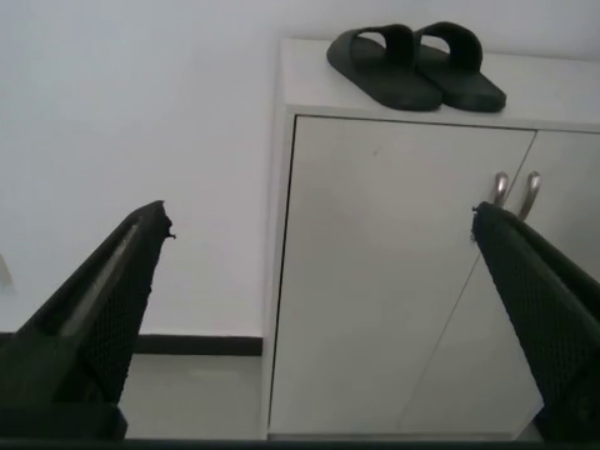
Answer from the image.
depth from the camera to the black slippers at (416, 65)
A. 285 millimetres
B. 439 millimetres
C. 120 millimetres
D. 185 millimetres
B.
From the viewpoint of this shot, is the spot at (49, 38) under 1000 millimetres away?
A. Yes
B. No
A.
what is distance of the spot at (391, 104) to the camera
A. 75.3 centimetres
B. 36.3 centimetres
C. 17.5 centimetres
B.
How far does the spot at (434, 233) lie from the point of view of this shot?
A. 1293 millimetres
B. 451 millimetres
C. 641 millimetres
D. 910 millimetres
B.
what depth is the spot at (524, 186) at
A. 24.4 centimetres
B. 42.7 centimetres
B.
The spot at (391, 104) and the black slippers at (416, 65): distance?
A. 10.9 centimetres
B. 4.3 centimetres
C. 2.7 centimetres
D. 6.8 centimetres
A.
